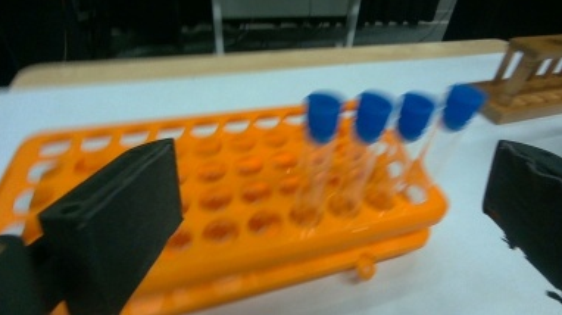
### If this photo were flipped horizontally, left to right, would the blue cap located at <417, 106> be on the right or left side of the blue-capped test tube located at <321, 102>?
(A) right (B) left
(B)

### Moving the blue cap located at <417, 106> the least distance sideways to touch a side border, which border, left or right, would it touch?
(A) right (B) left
(A)

